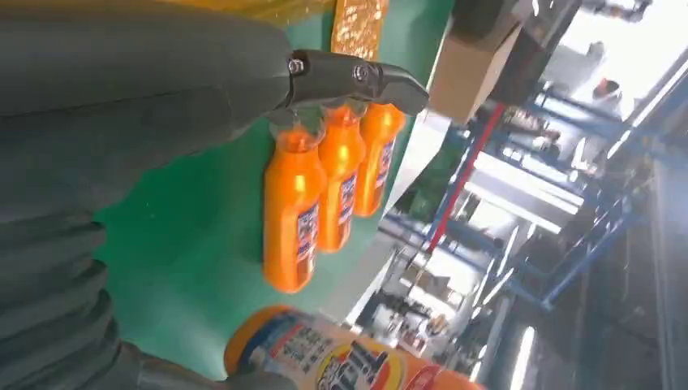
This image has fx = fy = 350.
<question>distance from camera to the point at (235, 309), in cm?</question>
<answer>57 centimetres</answer>
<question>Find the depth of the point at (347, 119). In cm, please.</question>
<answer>46 centimetres</answer>
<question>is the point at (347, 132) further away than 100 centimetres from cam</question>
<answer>no</answer>
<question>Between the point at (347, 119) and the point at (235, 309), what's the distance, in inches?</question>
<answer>14 inches</answer>
